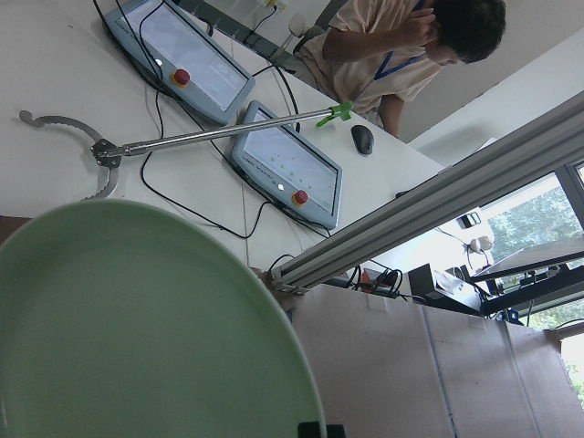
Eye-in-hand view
(1) How far away does the spot at pixel x=344, y=65 sit from the point where this was shot? No need to be exact. Tell me briefly.
Solution: Looks like 162 centimetres.
(2) Find the distance between the spot at pixel x=241, y=398 and the camera. No need to be exact. Tell me briefly.
Solution: Maybe 22 centimetres.
(3) Find the depth of the spot at pixel x=532, y=419. No need to be exact. Tell me briefly.
Solution: Approximately 107 centimetres.
(4) Is it the case that the spot at pixel x=283, y=266 lies farther from the camera than the spot at pixel x=569, y=408? Write 1 for yes and 0 for no.
Solution: 0
(5) Which is at a greater distance from the camera, the spot at pixel x=135, y=22 or the spot at pixel x=45, y=252? Tell me briefly.
Solution: The spot at pixel x=135, y=22 is farther.
(6) Could you tell me how far apart the spot at pixel x=532, y=419 and the spot at pixel x=569, y=408 really are? No need to be exact. Tell me briefly.
Solution: Around 31 centimetres.
